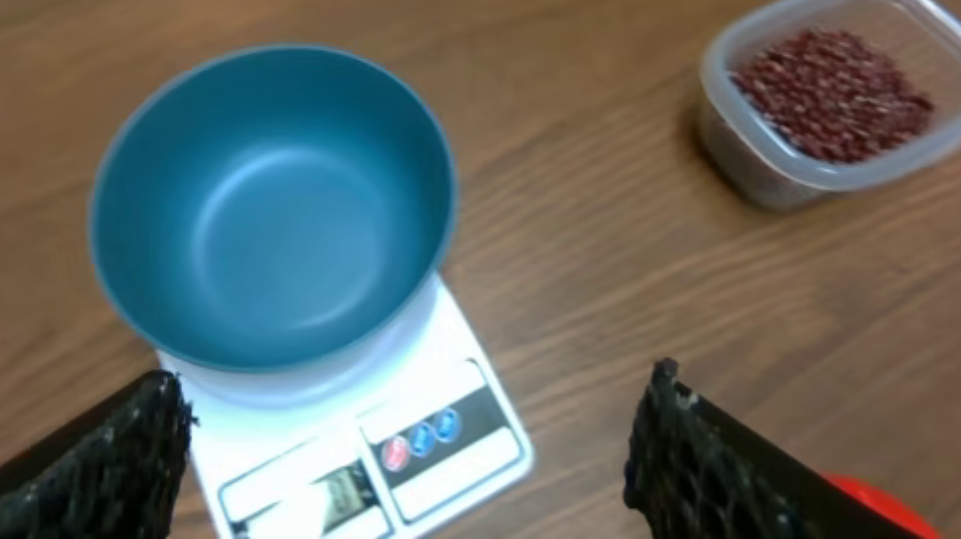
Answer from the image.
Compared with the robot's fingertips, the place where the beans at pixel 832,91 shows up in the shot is higher.
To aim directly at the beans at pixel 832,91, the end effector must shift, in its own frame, down.
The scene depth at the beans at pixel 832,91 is 39.7 cm.
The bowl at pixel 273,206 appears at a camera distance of 36.9 cm.
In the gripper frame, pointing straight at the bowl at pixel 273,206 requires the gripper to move down.
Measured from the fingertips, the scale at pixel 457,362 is 25.6 cm away.
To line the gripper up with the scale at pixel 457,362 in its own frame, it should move 2.0 cm right and 16.5 cm down.
